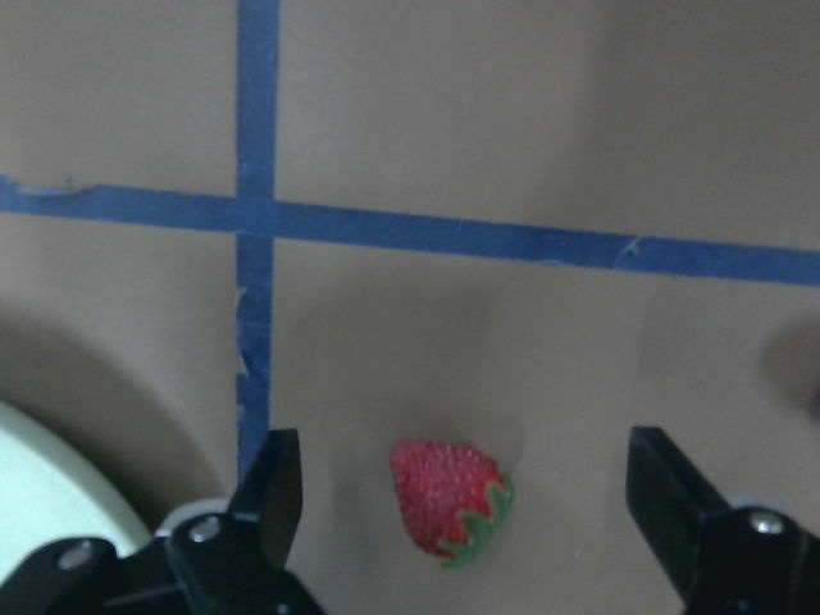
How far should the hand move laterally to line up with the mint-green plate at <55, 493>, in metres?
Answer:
0.114 m left
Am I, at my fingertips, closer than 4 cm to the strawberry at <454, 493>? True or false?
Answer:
True
